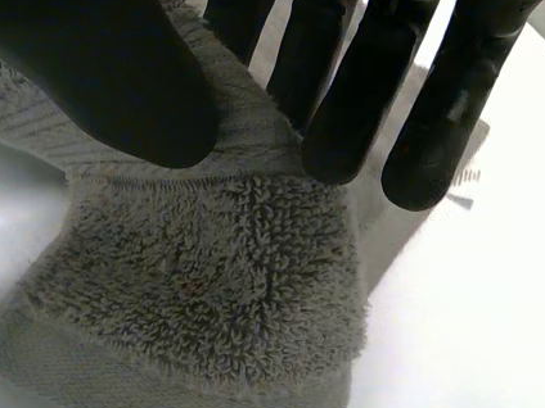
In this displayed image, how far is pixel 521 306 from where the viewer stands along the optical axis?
0.28m

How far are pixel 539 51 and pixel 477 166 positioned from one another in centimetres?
28.9

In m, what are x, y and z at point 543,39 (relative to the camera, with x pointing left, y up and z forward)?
(-0.303, 0.185, 0.568)

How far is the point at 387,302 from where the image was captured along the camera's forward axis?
23.2cm

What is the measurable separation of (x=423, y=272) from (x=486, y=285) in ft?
0.14

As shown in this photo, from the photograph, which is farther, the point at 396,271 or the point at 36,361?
the point at 396,271

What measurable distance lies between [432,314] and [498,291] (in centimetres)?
5.7

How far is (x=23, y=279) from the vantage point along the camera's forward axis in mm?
152

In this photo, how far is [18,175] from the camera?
0.17 metres

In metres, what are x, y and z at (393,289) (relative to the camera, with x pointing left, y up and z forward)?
(-0.057, -0.040, 0.239)

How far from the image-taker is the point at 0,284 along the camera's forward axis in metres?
0.15

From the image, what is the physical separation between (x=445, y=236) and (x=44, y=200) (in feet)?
0.67

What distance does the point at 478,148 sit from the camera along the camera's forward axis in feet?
1.14

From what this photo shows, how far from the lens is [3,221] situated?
0.16m

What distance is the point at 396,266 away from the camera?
24.7cm

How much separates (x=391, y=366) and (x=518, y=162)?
225 mm

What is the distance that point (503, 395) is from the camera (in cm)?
23.7

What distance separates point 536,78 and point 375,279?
1.186 ft

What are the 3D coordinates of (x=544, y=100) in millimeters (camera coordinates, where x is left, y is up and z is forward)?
(-251, 96, 469)
